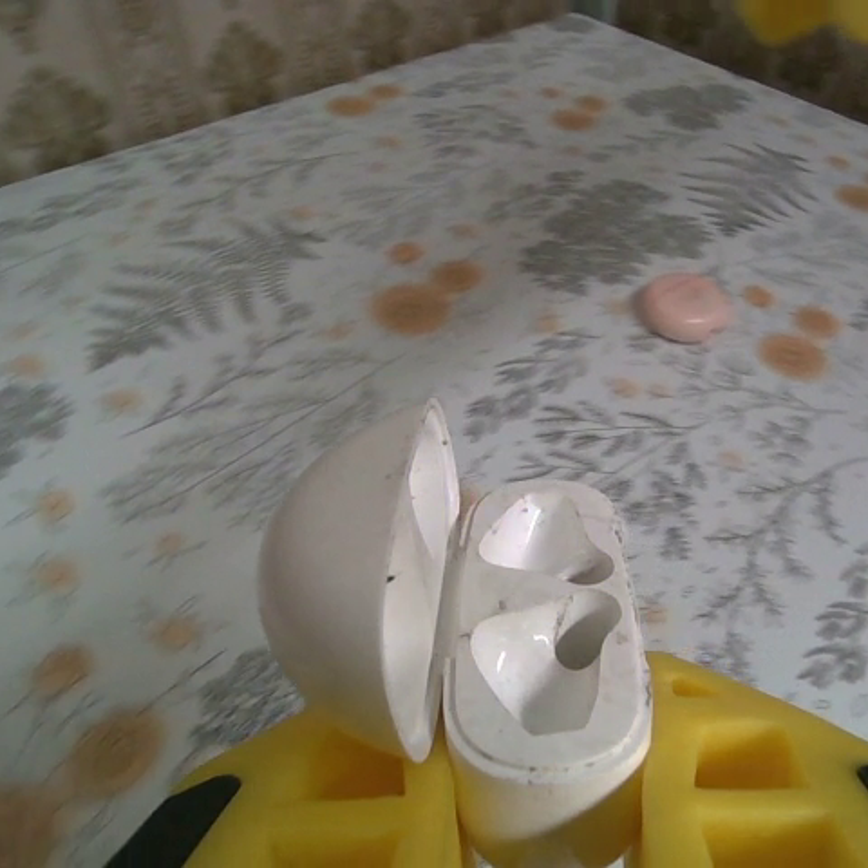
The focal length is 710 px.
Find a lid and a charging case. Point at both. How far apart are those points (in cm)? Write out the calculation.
Lid: at (353, 559), depth ~ 6.1 cm
Charging case: at (405, 606), depth ~ 6.3 cm
Offset across the image ~ 0.6 cm
Depth offset = 6.3 - 6.1 = 0.2 cm
Total distance = sqrt(offset across the image**2 + depth offset**2) = sqrt(0.6**2 + 0.2**2) = 0.6 cm
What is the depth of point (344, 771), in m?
0.069
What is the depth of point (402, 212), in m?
0.470
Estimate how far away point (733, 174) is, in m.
0.547
